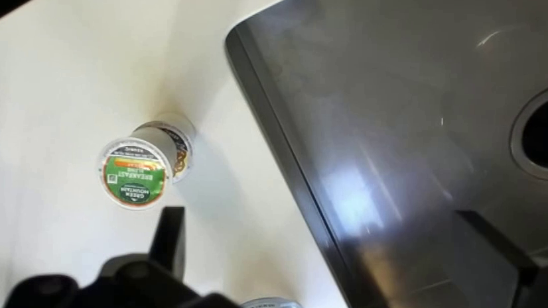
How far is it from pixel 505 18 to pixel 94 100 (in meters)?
0.41

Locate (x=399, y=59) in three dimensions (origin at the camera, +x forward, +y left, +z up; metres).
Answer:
(0.531, -0.130, 0.099)

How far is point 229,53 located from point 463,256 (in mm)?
248

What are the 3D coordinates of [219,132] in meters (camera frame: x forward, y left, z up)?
(0.381, 0.043, 0.017)

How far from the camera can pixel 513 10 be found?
52.0cm

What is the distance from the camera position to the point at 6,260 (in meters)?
0.43

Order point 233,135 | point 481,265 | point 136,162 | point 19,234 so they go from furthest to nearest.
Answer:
point 19,234, point 233,135, point 136,162, point 481,265

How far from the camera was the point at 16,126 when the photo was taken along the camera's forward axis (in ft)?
1.25

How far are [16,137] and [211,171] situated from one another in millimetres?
164

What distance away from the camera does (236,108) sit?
374 millimetres

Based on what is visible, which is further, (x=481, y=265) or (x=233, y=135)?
(x=233, y=135)

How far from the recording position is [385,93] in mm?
544

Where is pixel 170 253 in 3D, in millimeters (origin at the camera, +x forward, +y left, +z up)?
(123, 27, -26)

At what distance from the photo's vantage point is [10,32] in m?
0.35

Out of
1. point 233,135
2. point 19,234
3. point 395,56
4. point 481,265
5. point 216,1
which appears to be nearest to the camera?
point 481,265

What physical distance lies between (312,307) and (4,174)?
0.29 metres

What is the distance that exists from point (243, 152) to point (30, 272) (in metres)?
0.24

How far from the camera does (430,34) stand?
1.719 ft

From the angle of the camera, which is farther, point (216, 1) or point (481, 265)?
point (216, 1)

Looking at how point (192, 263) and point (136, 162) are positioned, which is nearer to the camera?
point (136, 162)

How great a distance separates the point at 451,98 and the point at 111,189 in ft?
1.29

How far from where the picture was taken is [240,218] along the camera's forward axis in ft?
1.34

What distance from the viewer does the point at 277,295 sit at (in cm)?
43.6
